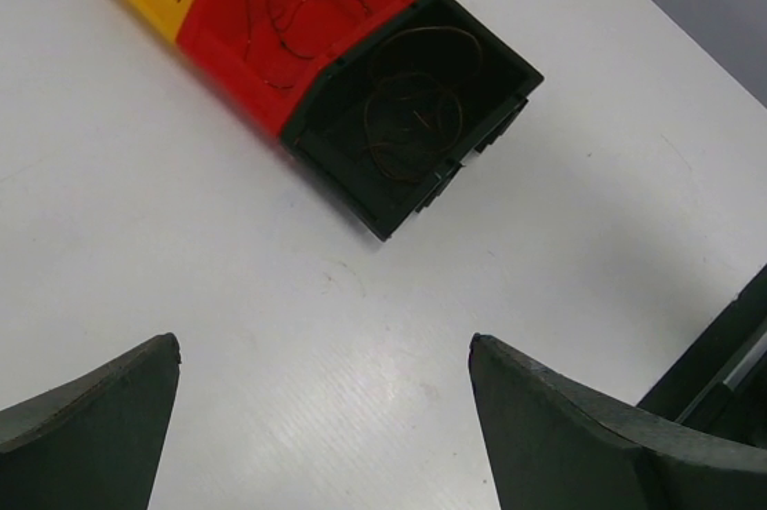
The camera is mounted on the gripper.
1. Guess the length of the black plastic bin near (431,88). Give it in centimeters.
About 18.1 centimeters.
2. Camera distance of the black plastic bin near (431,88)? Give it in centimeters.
About 49.7 centimeters.
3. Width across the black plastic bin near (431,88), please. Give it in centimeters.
About 11.7 centimeters.
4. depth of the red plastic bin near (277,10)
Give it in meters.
About 0.486 meters.
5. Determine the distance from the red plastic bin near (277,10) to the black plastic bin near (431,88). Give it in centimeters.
About 15.6 centimeters.
